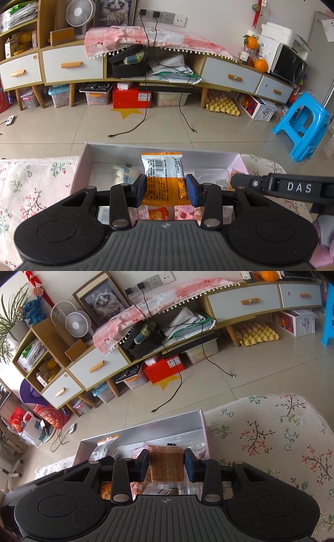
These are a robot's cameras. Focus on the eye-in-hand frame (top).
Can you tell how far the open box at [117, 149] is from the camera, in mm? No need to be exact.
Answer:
213 mm
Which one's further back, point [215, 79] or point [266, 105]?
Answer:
point [266, 105]
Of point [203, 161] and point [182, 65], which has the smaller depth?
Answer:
point [203, 161]
